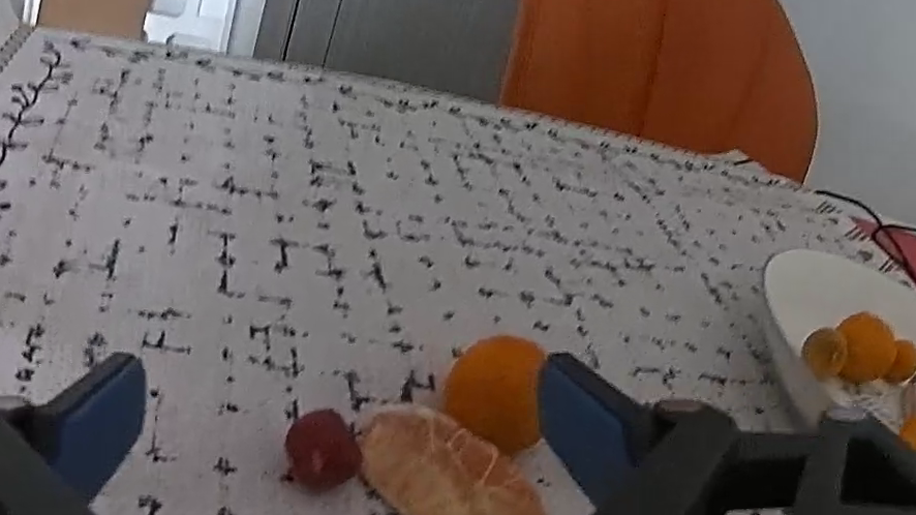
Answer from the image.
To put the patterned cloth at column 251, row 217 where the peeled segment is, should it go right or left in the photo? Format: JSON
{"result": "right"}
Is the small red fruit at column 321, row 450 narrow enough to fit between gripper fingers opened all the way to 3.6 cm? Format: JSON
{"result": true}
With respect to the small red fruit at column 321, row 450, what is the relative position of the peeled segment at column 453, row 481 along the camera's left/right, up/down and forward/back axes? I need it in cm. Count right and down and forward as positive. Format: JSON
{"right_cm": 4.0, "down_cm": 1.0, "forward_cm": -0.2}
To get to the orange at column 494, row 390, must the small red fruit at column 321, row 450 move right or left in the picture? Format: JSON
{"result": "right"}
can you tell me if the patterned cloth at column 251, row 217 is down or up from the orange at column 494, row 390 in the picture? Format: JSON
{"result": "up"}
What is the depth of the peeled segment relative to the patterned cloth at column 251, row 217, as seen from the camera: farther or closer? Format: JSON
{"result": "closer"}
